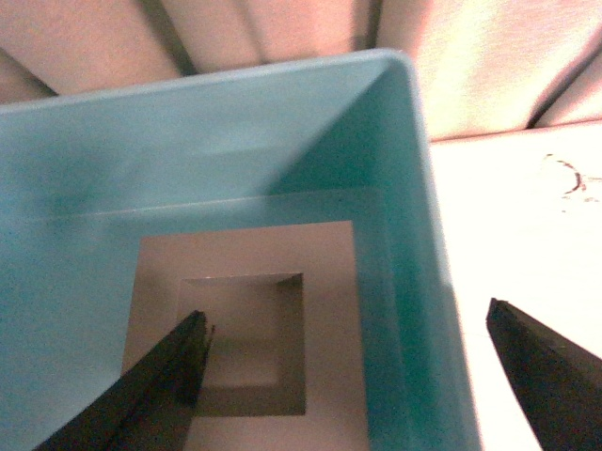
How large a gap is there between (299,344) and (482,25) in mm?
146

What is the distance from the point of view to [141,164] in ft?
0.711

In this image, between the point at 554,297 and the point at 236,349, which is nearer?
the point at 236,349

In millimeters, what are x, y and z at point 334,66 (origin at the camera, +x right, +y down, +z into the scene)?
(14, -70, 158)

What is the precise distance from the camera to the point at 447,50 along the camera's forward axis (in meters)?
0.158

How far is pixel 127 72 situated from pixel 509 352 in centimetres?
18.3

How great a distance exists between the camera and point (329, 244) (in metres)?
0.153

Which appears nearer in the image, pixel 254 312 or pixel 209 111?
pixel 254 312

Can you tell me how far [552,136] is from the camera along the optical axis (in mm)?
245

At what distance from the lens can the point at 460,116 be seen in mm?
219

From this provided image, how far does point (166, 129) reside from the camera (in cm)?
18.7

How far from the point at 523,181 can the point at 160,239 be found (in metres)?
0.220

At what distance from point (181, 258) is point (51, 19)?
0.339ft

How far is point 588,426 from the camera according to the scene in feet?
0.229

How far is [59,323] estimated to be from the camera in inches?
10.03

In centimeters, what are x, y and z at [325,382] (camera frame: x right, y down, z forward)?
(0.9, 5.5, 13.4)

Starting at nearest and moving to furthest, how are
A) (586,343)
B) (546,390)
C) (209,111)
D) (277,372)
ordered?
1. (546,390)
2. (277,372)
3. (209,111)
4. (586,343)

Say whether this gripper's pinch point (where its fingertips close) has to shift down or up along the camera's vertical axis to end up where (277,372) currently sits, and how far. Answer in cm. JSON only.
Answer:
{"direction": "down", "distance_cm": 3.1}

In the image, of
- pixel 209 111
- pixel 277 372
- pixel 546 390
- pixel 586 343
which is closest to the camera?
pixel 546 390

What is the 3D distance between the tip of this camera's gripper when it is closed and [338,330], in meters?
0.042

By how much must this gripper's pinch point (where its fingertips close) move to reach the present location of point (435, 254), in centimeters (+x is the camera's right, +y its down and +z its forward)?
(3.7, -1.4, 2.5)

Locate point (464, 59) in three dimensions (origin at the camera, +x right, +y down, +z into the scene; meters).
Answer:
(0.073, -0.077, 0.167)

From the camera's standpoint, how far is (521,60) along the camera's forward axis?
0.175 meters

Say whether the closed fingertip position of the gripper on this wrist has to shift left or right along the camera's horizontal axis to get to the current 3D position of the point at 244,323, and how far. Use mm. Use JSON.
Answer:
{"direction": "left", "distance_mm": 31}

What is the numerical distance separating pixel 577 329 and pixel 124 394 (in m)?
0.228

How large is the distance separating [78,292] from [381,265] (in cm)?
20.8
